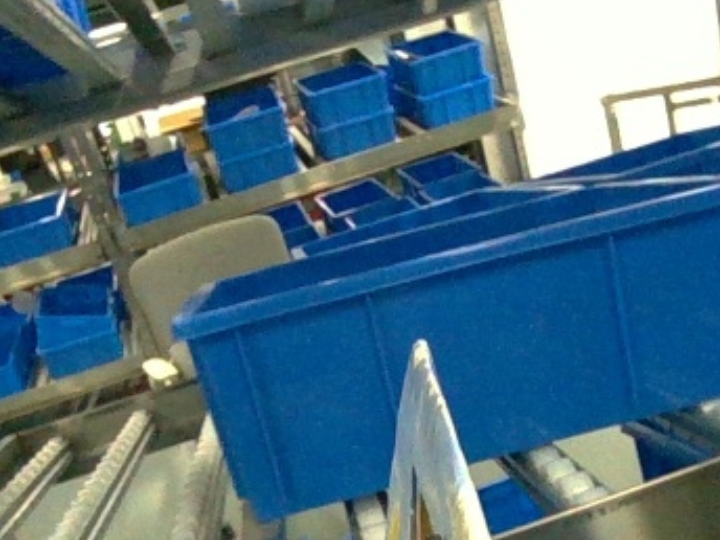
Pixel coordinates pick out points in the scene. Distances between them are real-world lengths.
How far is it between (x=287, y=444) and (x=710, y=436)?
0.339 m

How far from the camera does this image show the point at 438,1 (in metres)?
1.268

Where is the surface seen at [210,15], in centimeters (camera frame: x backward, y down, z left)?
(-103.6, -29.5, 17.5)

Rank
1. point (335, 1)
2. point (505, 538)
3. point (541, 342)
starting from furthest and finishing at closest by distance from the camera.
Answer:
point (335, 1), point (541, 342), point (505, 538)

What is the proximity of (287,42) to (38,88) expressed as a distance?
34.5 cm

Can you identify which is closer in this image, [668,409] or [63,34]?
[668,409]

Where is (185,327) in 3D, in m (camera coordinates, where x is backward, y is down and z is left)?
(-0.624, 0.043, 0.129)

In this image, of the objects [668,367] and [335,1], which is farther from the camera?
[335,1]

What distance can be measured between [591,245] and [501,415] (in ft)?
0.495

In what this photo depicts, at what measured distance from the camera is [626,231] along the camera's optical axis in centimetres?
65.2

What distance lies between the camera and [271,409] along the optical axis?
65.0 cm

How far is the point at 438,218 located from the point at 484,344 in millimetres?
628

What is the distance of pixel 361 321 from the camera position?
0.647 m

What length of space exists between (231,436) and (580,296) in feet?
0.963

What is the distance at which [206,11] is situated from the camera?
101.2 cm

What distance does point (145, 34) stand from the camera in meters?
1.106

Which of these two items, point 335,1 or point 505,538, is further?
point 335,1

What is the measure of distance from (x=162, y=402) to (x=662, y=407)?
882 millimetres

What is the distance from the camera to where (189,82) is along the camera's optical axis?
122.3 centimetres

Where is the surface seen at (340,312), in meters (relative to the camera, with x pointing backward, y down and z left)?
(-0.644, 0.033, 0.015)

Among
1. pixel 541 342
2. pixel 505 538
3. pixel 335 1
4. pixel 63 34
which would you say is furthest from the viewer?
pixel 335 1

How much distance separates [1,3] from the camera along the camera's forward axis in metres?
0.777

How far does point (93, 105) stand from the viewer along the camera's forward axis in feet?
3.998
